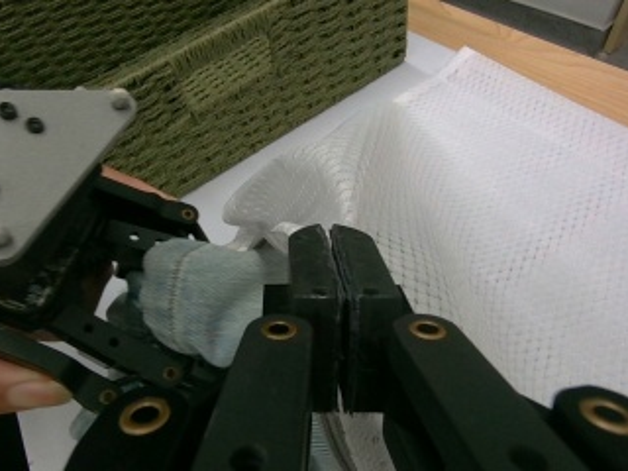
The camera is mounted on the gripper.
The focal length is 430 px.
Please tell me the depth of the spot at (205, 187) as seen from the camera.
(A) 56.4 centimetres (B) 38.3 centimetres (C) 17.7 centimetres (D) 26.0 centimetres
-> (B)
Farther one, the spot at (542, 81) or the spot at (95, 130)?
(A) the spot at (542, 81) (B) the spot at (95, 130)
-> (A)
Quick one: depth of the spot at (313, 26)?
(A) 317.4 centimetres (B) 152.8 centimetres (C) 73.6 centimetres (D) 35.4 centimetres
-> (D)
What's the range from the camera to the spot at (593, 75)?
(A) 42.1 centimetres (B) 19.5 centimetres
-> (A)
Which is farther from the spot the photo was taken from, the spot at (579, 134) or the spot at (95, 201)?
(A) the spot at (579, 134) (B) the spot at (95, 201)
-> (A)
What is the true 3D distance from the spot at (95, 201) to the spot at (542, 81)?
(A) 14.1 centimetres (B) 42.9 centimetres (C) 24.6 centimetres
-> (B)
